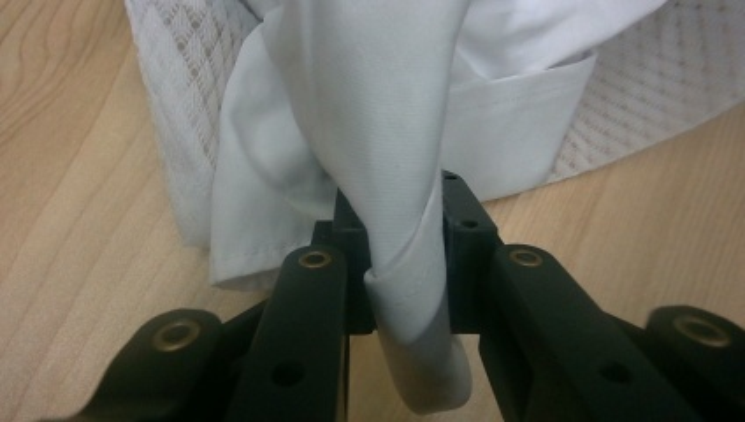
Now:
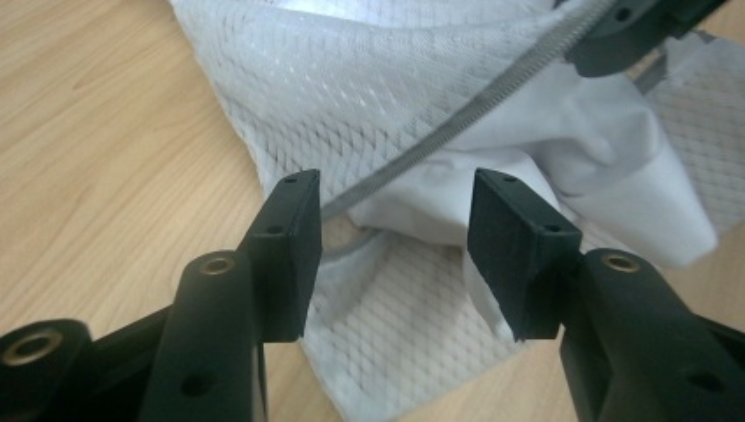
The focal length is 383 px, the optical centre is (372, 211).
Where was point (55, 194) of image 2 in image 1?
out of view
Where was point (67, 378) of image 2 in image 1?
on the gripper
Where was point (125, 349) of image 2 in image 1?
on the gripper
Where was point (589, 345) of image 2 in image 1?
on the gripper
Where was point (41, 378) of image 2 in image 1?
on the gripper
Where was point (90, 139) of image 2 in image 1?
out of view
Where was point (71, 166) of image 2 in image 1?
out of view
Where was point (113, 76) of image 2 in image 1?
out of view
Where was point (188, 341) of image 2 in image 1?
on the gripper
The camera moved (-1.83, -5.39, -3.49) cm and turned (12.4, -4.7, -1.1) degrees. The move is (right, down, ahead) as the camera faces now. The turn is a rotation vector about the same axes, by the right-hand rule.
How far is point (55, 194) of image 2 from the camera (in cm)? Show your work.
Match in image 1: out of view, so can't triangulate
Depth by eye ≈ 19.6 cm
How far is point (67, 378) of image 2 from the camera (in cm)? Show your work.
Match in image 1: it moves with the camera, so can't triangulate
Depth by eye ≈ 5.3 cm
